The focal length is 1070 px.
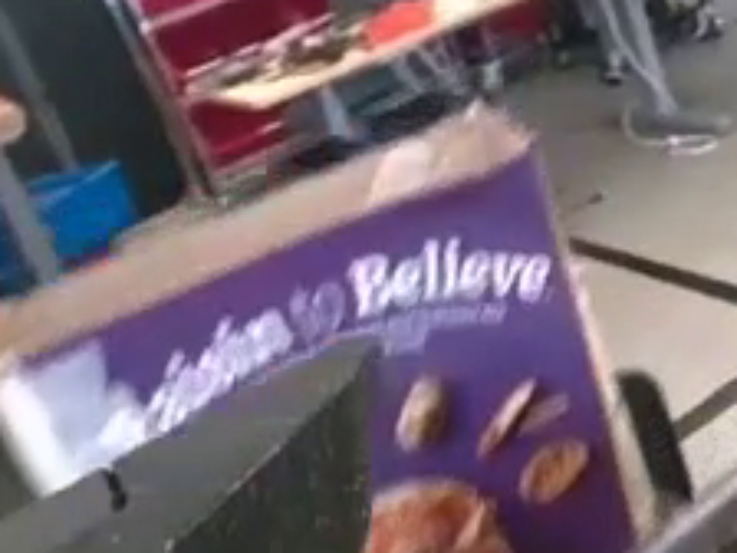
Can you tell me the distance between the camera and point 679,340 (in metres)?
2.281

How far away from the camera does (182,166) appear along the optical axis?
15.032 ft

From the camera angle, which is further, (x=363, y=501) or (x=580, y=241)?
(x=580, y=241)

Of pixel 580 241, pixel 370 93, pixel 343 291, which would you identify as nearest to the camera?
pixel 343 291

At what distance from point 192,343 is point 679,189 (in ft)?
9.352

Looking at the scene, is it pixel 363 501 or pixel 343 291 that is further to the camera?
pixel 343 291

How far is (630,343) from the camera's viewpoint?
7.742 feet

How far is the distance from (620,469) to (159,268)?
205 mm

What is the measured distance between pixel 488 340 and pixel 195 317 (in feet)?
0.347

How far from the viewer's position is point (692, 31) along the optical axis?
428.8 centimetres

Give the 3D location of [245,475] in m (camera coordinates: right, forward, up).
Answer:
(-0.008, 0.078, -0.014)

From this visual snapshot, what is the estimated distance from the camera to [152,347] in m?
0.367

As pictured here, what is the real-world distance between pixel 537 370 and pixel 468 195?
0.081 m

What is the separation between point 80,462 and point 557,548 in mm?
195

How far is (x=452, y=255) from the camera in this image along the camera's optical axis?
383 millimetres

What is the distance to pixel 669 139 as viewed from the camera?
135.62 inches

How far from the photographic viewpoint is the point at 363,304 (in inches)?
14.99

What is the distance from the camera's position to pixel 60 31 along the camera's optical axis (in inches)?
170.43

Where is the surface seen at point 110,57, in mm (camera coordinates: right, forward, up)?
(-983, 4396, 865)

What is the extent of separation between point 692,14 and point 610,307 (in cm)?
221.2

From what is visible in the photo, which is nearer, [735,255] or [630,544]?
[630,544]

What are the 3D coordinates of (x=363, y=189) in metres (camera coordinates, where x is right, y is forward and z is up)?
(0.000, 0.386, 0.031)

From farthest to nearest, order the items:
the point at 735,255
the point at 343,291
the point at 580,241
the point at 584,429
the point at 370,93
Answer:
1. the point at 370,93
2. the point at 580,241
3. the point at 735,255
4. the point at 584,429
5. the point at 343,291
